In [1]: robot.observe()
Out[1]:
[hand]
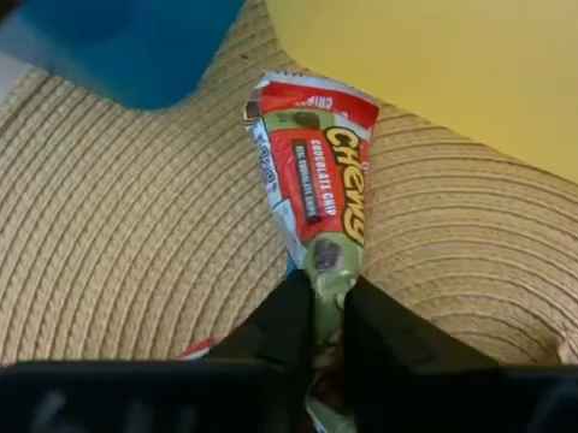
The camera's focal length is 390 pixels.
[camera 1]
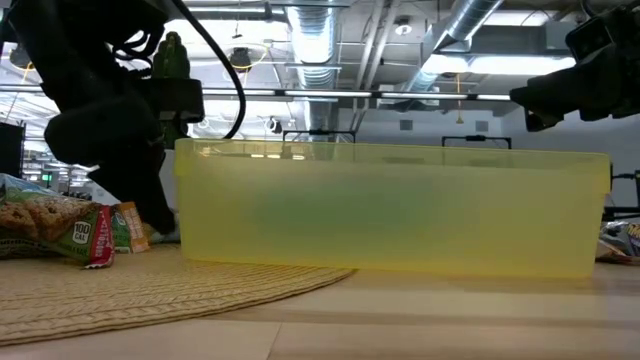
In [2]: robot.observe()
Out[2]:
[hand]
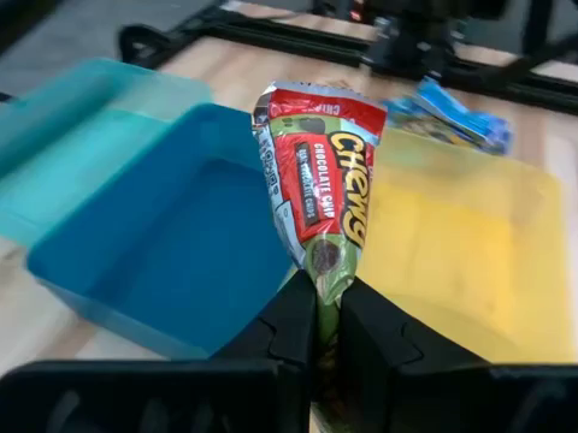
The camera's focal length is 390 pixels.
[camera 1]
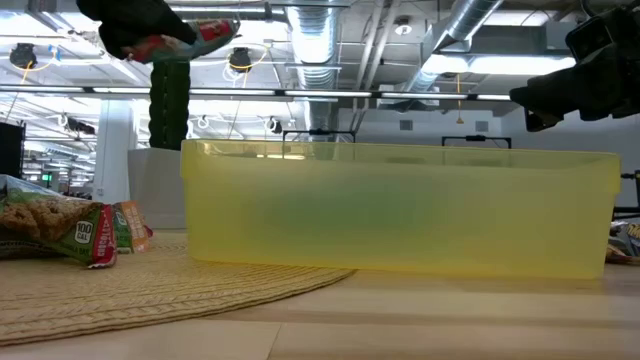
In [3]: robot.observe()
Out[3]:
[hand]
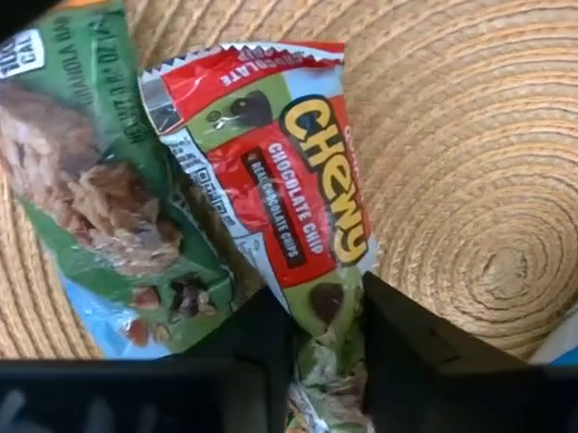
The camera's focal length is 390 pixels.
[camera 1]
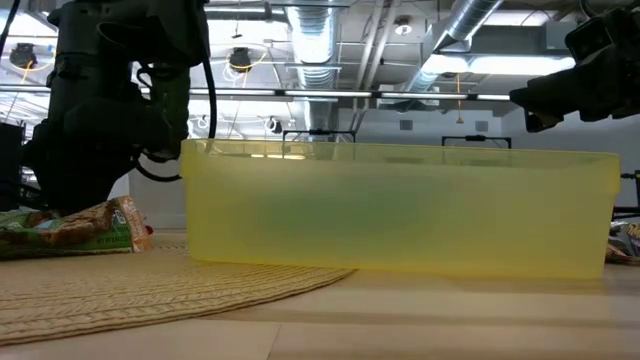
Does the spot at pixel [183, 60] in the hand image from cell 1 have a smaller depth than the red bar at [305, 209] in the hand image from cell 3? nope
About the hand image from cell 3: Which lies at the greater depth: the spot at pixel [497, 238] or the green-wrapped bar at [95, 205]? the spot at pixel [497, 238]
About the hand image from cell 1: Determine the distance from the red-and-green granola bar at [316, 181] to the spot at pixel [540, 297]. 7.6 cm
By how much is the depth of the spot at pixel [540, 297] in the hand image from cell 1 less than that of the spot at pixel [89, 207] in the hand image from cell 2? 20.2 cm
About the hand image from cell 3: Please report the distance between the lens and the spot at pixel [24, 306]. 10.5 cm
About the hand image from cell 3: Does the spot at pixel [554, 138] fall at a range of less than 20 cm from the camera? yep
